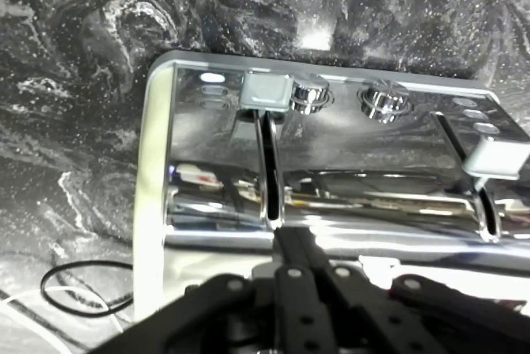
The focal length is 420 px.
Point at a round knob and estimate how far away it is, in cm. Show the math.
Location: (310, 93)
Edges: (307, 113), (312, 73)
Apparent size = √((312 - 307)² + (113 - 73)²) = 40 px
Actual size ≈ 2.8 cm
Distance from the camera = focal length · actual size / apparent size = 420 · 2.8 / 40 = 29.4 cm
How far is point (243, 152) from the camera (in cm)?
23.9
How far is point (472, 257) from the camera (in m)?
0.242
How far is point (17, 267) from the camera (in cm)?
48.1
